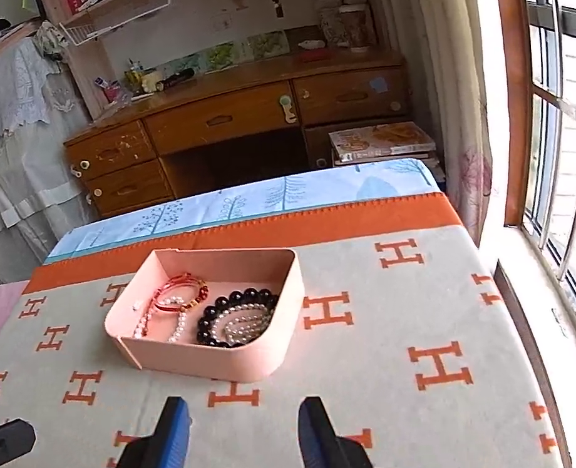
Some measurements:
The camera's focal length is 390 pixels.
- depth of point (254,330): 35 cm
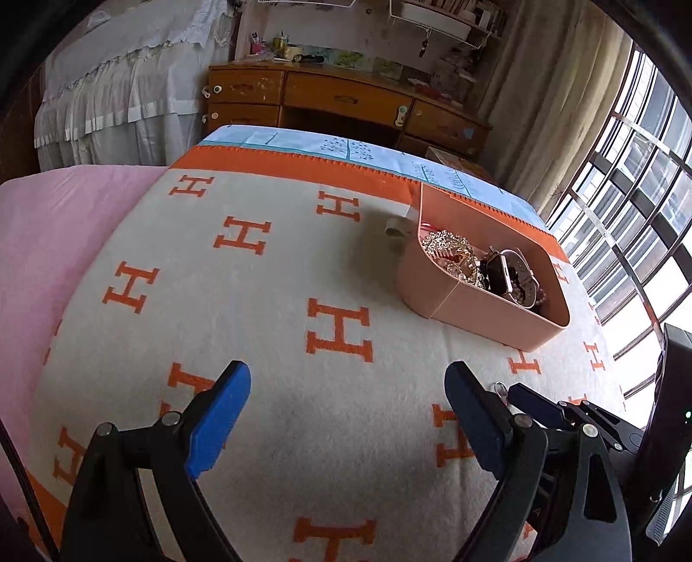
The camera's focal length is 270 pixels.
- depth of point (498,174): 82 cm
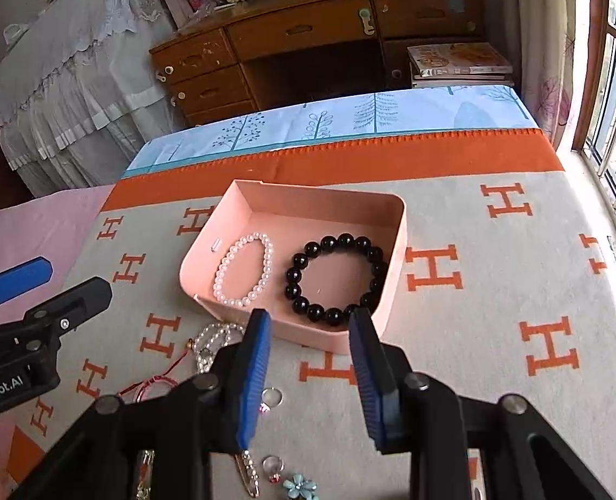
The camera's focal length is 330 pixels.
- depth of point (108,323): 33 cm
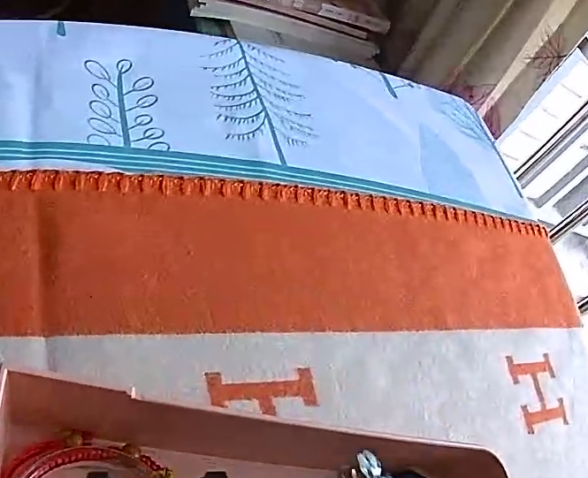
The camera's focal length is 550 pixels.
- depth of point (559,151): 78 cm
